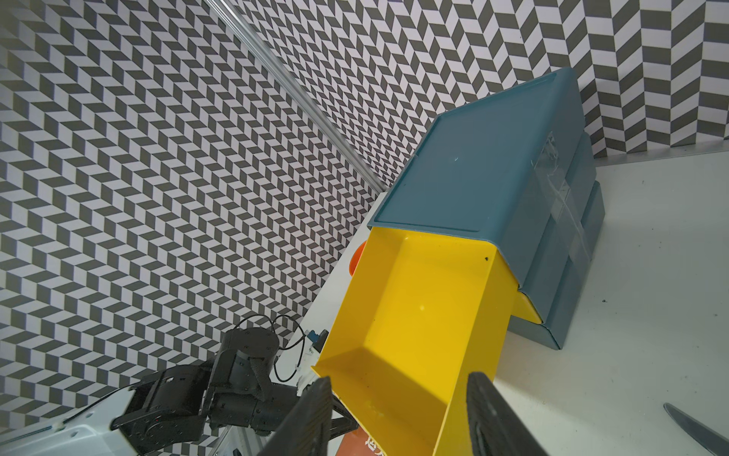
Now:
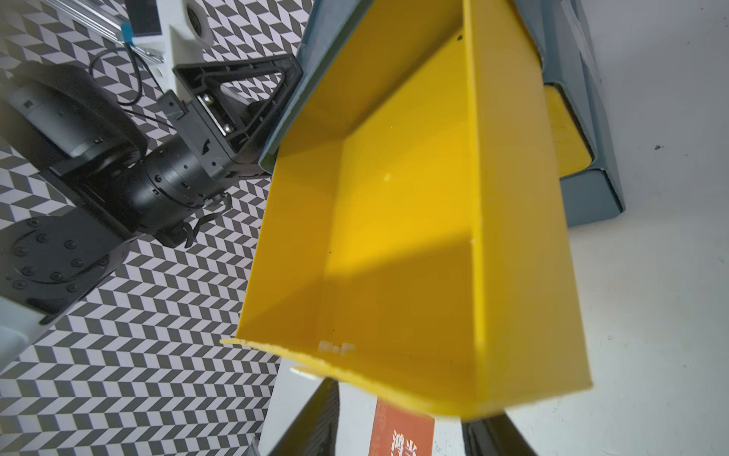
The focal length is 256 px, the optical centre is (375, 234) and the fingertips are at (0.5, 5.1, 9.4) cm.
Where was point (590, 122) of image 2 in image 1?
[551, 300]
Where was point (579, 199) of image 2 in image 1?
[537, 334]
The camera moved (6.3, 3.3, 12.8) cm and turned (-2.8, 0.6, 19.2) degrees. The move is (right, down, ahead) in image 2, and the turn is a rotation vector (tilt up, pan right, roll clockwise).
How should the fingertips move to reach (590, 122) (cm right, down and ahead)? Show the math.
Same point in image 1: (551, 300)
Lens distortion: small, but non-square pixels can throw off triangulation
Estimated depth ≈ 14.8 cm
Right of the camera ≈ 12.5 cm
Down from the camera ≈ -6.1 cm
Offset = (right, down, depth) - fingertips = (12.5, -6.1, 14.8) - (0.5, 5.1, 9.4) = (12.0, -11.2, 5.4) cm
Between the fingers? no
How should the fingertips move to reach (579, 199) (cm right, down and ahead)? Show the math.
Same point in image 1: (537, 334)
Lens distortion: small, but non-square pixels can throw off triangulation
Estimated depth ≈ 19.3 cm
Right of the camera = (x - centre x) × depth / focal length = (579 - 375) × 19.3 / 256 = 15.4 cm
Down from the camera = (y - centre y) × depth / focal length = (199 - 234) × 19.3 / 256 = -2.6 cm
Offset = (right, down, depth) - fingertips = (15.4, -2.6, 19.3) - (0.5, 5.1, 9.4) = (14.9, -7.7, 9.9) cm
Between the fingers? no
